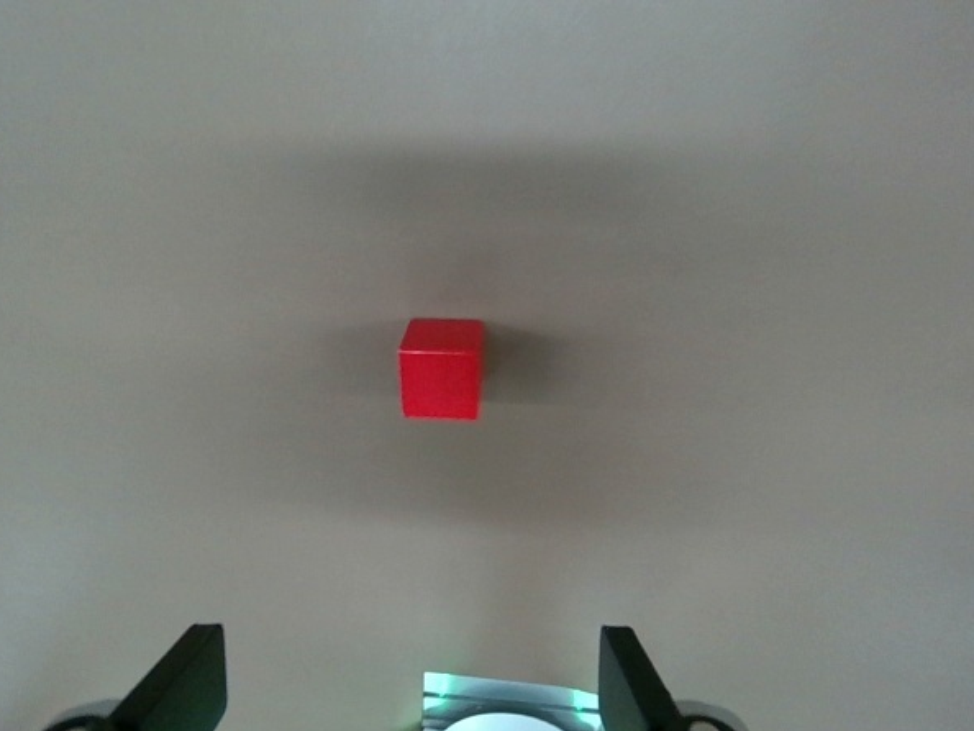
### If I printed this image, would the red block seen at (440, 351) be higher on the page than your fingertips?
Yes.

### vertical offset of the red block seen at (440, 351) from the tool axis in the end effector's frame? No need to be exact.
Up 7 centimeters.

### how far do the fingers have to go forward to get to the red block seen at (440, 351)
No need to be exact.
22 centimeters.

